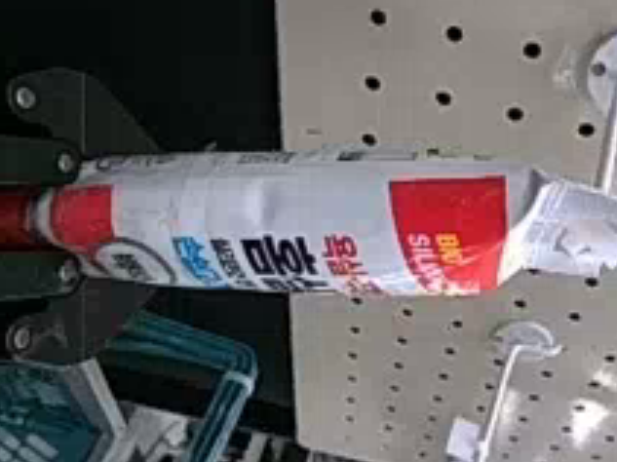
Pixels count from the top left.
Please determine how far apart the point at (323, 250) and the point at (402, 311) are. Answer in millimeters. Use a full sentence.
Between the point at (323, 250) and the point at (402, 311), the distance is 250 mm.
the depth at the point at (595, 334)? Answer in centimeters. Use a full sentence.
In this image, the depth of the point at (595, 334) is roughly 31.8 cm.
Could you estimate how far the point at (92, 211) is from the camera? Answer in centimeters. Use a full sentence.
The range from the camera to the point at (92, 211) is 12.4 cm.
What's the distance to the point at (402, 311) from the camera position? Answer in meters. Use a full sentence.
The point at (402, 311) appears at a camera distance of 0.355 m.
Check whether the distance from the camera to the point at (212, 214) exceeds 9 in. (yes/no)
No.
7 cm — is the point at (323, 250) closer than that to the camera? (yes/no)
No.
